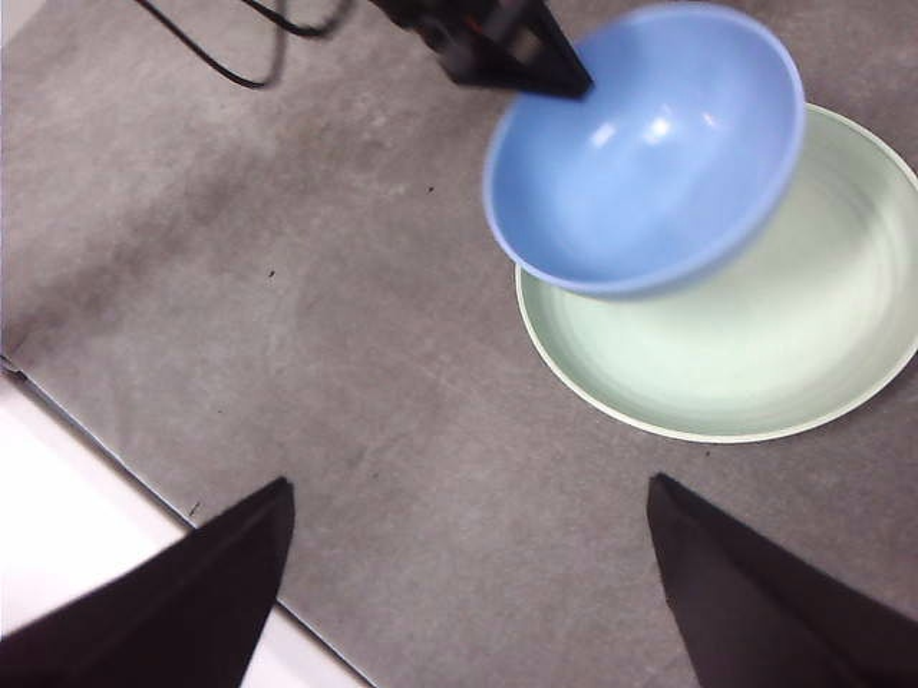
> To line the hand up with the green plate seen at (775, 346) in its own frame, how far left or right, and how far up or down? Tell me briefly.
Move the gripper 14.9cm right and 4.5cm down.
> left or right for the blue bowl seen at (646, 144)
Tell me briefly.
From what I can see, right.
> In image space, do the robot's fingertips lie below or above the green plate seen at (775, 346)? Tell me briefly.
The robot's fingertips appear below the green plate seen at (775, 346) in the frame.
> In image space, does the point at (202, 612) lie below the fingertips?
Yes.
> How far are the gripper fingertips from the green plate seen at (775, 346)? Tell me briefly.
approx 24.7cm
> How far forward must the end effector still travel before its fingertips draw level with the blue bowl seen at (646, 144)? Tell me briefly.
About 22.9cm along the axis.
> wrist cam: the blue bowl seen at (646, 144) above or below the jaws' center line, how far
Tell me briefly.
You need 4.8cm up.
